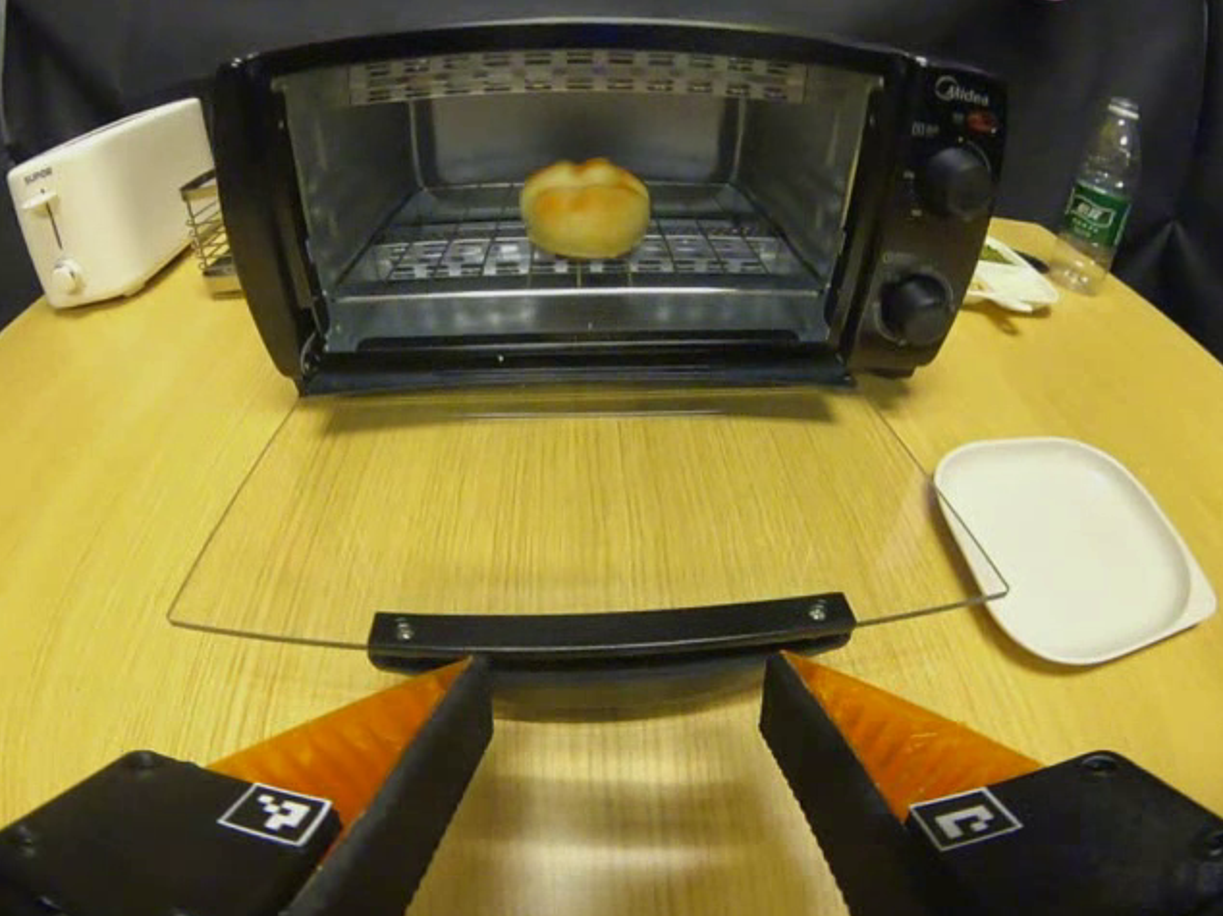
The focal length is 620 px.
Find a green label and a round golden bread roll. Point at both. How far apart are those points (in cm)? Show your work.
Green label: pixel (1100, 197), depth ≈ 37.4 cm
Round golden bread roll: pixel (585, 207), depth ≈ 28.4 cm
Gap across the image ≈ 41.6 cm
Depth gap = 37.4 - 28.4 = 9.0 cm
Straight-line distance = √(gap across the image² + depth gap²) = √(41.6² + 9.0²) = 42.6 cm
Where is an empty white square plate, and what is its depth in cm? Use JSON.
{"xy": [1073, 548], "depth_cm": 21.1}
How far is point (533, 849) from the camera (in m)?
0.128
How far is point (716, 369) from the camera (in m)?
0.285
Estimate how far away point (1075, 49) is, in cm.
50.1
